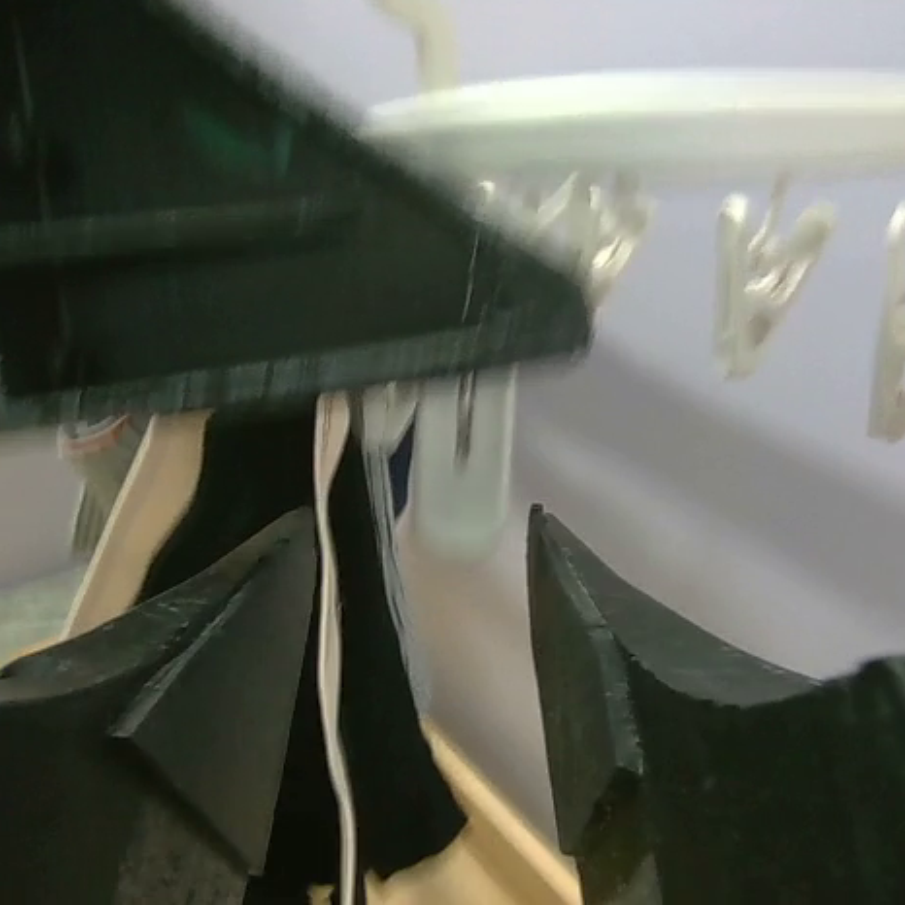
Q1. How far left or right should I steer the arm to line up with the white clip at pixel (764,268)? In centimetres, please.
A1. Right: 9.4 cm

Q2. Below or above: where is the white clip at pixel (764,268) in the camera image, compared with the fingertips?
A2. Above

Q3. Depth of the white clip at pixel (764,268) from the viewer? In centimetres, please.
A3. 21.2 cm

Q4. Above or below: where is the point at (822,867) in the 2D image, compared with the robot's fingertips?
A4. Below

